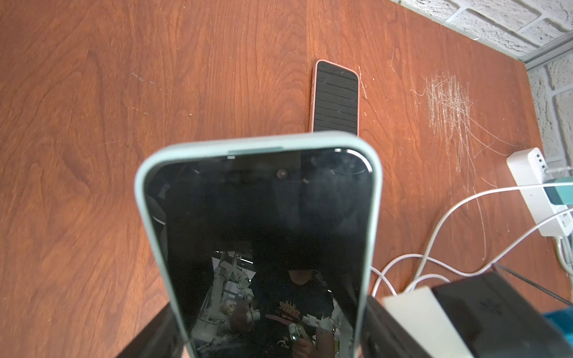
If I'm looking through this camera, how far away is the surface at [236, 18]? No need to be exact.
28 cm from the camera.
Depth to the surface at [523, 142], please. No need to be exact.
The surface at [523, 142] sits about 48 cm away.
The surface at [46, 176]: less than 8 cm from camera?
no
Let me know the depth of the surface at [53, 28]. No need to be exact.
Depth: 20 cm.
Along the viewing direction, how far away is the surface at [443, 332]? No need to be exact.
9 cm, roughly.
Distance between the surface at [443, 332] and the surface at [236, 18] please
No need to be exact.
Straight line: 34 cm.
From where this photo was taken, how far away is the surface at [118, 133]? No need to be exact.
Around 21 cm.
